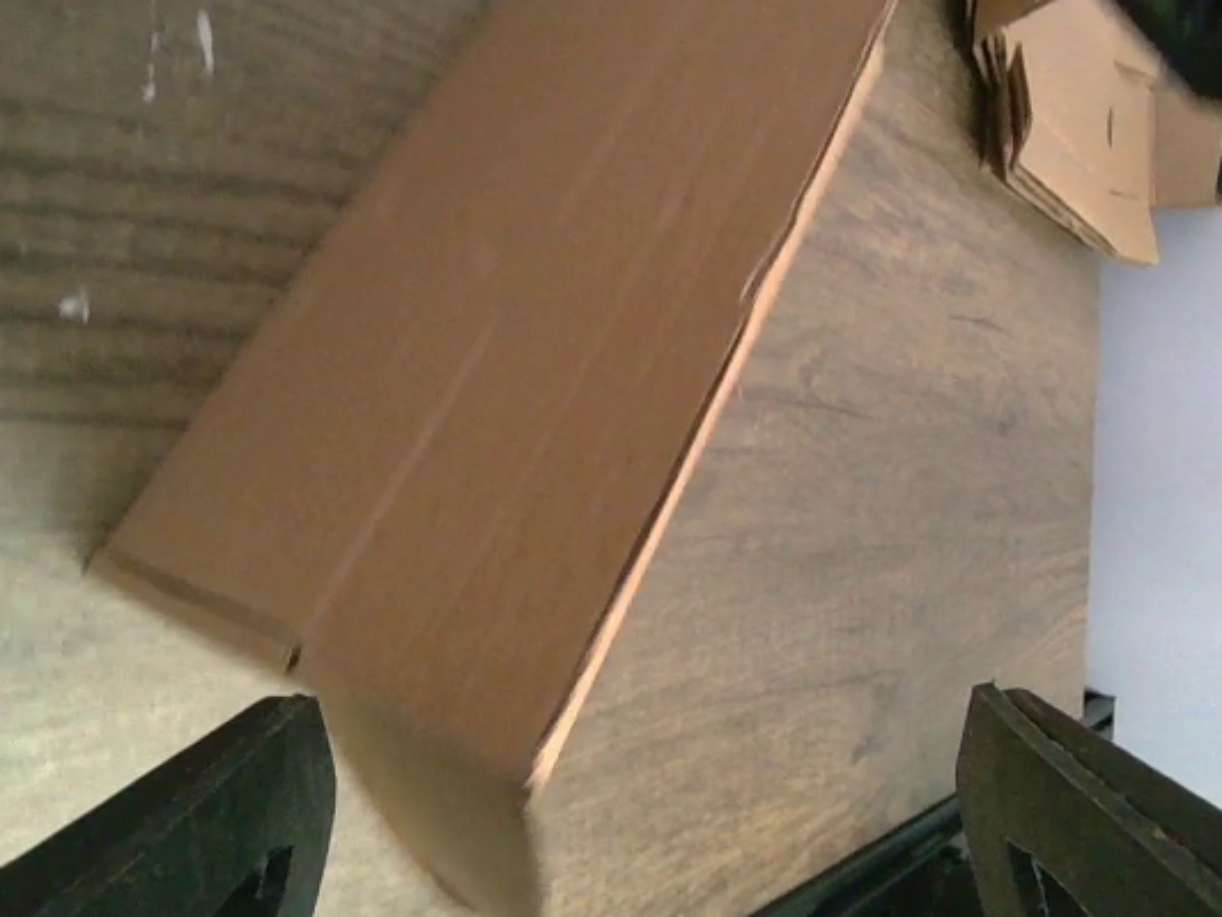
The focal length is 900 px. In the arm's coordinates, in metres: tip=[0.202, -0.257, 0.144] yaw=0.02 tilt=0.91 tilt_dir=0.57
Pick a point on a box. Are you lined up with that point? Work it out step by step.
Box: pixel (414, 502)
Where the gripper would land if it went straight down: (165, 581)
Offset right in the picture ≈ 0.002 m
Offset up in the picture ≈ 0.022 m
Picture right, in the arm's axes = (cos(yaw), sin(yaw)) = (cos(0.02), sin(0.02)) = (1.000, 0.020)
Picture up, in the arm's axes = (-sin(yaw), cos(yaw)) = (-0.020, 1.000)
Move = offset right · picture right + offset up · picture up = 0.002 · (1.000, 0.020) + 0.022 · (-0.020, 1.000) = (0.002, 0.022) m
New position = tip + move = (0.202, -0.257) + (0.002, 0.022) = (0.204, -0.235) m
Length of the move = √(0.002² + 0.022²) = 0.022 m
Lined up (within 0.02 m)? 0.022 ≥ 0.02, so no
